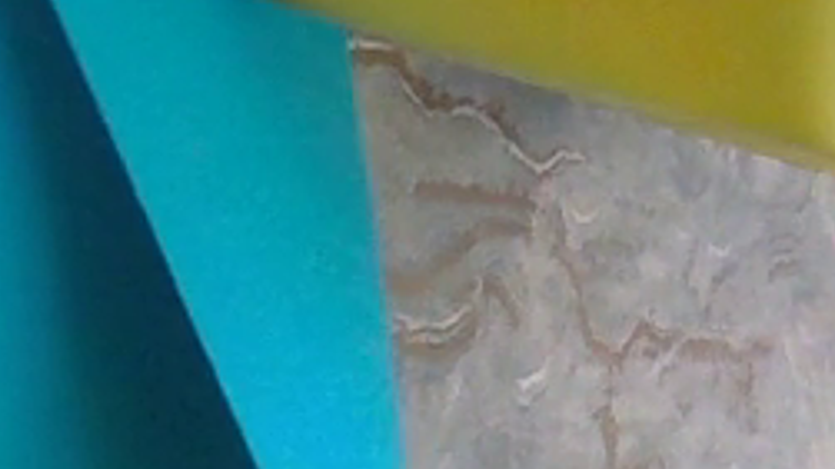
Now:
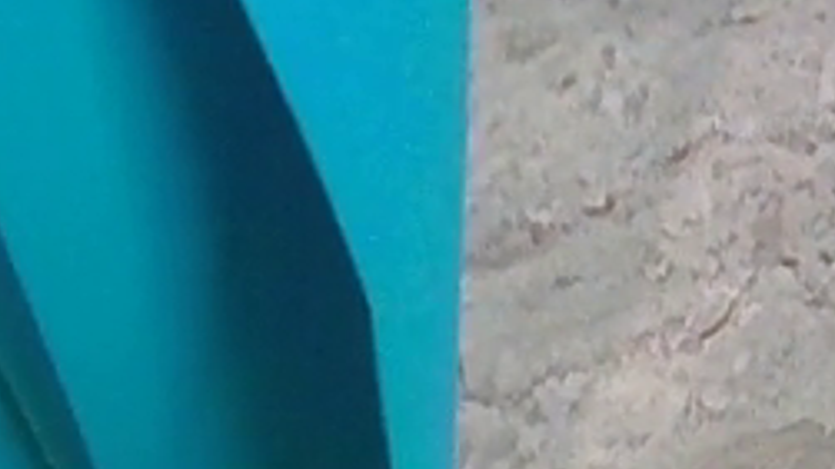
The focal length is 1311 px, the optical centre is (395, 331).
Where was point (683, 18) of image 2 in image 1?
out of view
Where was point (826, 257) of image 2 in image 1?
out of view
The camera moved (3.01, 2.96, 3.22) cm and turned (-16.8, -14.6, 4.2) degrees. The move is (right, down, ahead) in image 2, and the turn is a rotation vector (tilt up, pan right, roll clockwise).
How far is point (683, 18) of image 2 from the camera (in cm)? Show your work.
Same point in image 1: out of view, so can't triangulate
Depth by eye: about 10.5 cm
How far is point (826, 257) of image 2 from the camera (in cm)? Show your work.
Same point in image 1: out of view, so can't triangulate
Depth by eye: about 12.8 cm
